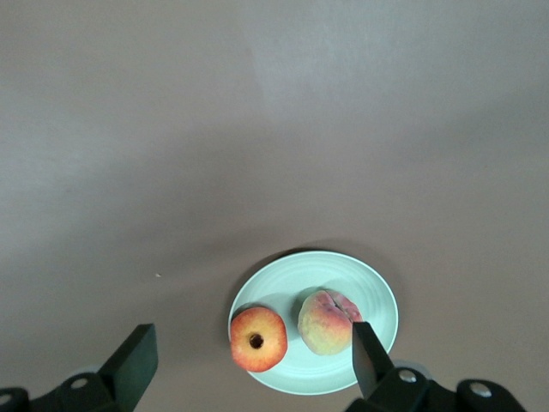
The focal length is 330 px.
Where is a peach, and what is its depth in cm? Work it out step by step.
Pixel: (328, 313)
Edge pixels: (312, 351), (341, 294)
Size in pixels = √((341 − 312)² + (351 − 294)²) = 64 px
Physical size ≈ 7.9 cm
Depth = focal length × physical size / size in pixels = 330 × 7.9 / 64 = 40.7 cm
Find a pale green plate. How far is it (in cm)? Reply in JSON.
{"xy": [288, 279], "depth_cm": 43.7}
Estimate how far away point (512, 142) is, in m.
0.396
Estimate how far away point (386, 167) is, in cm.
40.2
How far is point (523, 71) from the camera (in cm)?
37.2
